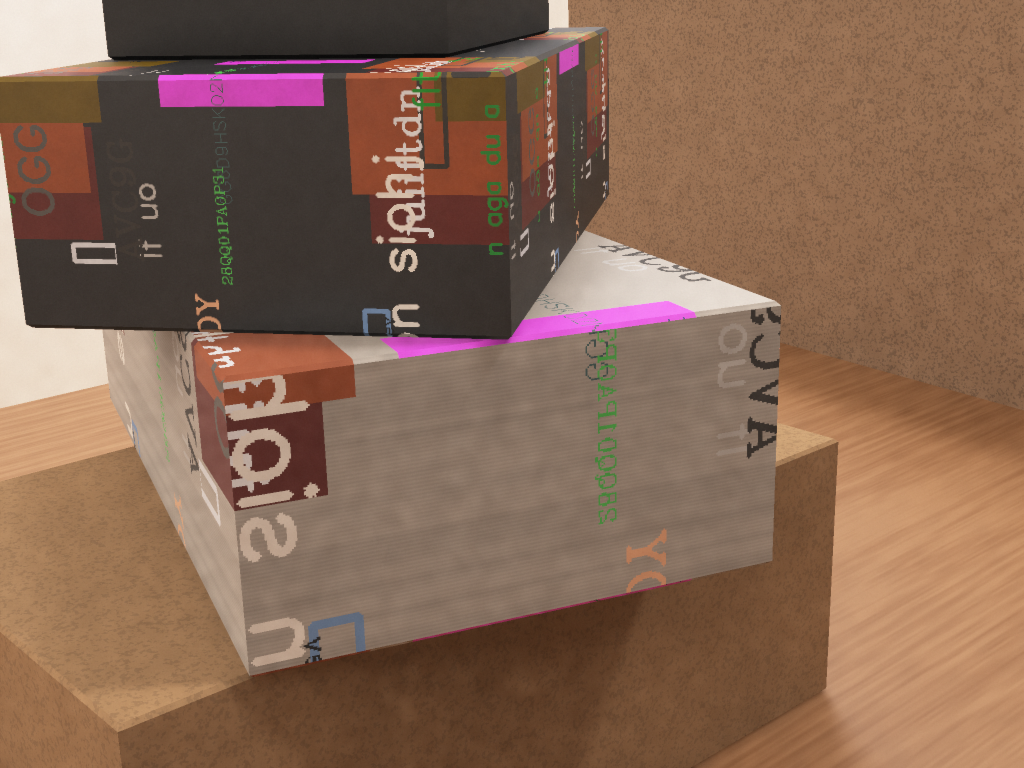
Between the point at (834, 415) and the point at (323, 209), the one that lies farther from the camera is the point at (834, 415).
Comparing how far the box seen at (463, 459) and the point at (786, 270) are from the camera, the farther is the point at (786, 270).
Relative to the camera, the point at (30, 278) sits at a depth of twenty-four centimetres.
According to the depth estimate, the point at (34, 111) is twenty-three centimetres from the camera.
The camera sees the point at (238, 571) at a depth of twenty-two centimetres.
